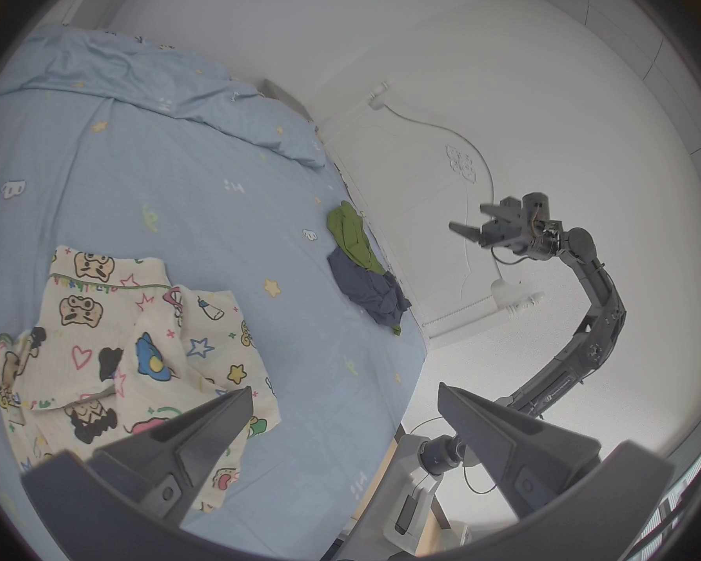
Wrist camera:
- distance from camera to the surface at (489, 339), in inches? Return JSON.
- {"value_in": 31.7}
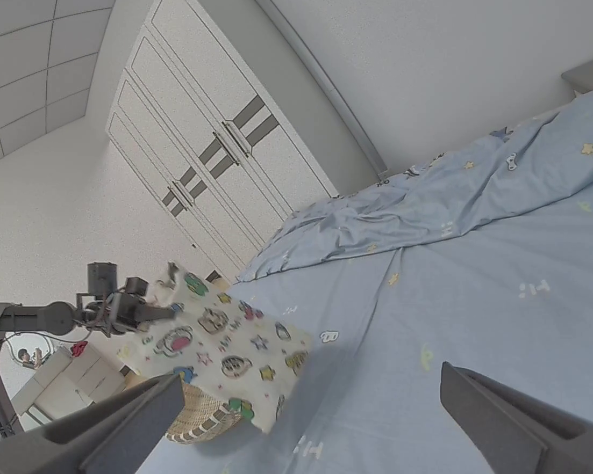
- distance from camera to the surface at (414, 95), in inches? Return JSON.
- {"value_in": 54.4}
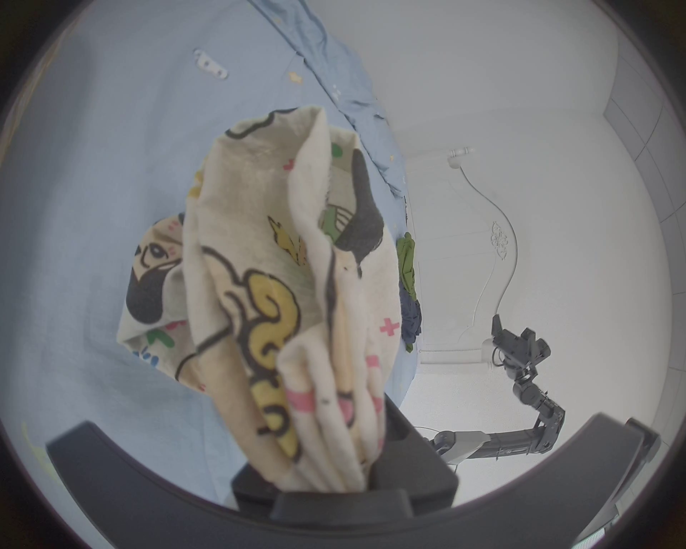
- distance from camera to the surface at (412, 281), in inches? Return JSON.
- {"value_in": 29.9}
